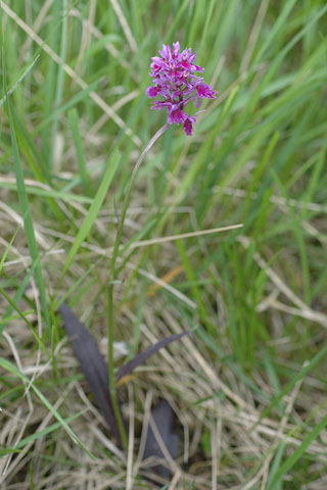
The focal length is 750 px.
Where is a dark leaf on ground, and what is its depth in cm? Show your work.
Pixel: (90, 364)
Edge pixels: (63, 302), (120, 442)
Apparent size = sqrt((120 - 63)**2 + (442 - 302)**2) = 151 px
True size ~ 8.0 cm
Depth = focal length * true size / apparent size = 750 * 8.0 / 151 = 39.7 cm
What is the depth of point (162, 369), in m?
0.434
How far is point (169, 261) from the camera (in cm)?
48.8
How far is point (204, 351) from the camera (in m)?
0.456
